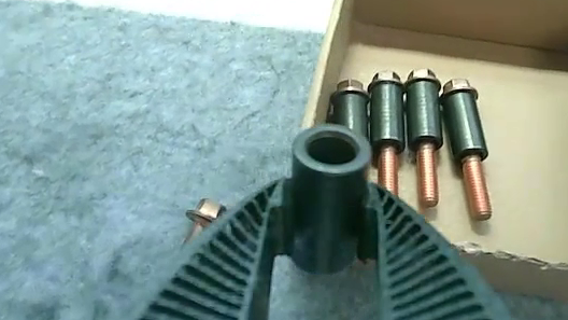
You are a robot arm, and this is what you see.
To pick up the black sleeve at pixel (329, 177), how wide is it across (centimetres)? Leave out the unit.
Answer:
1.7
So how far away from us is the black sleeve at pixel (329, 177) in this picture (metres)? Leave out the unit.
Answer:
0.104
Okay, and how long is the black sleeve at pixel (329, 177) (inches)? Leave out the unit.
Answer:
1.5
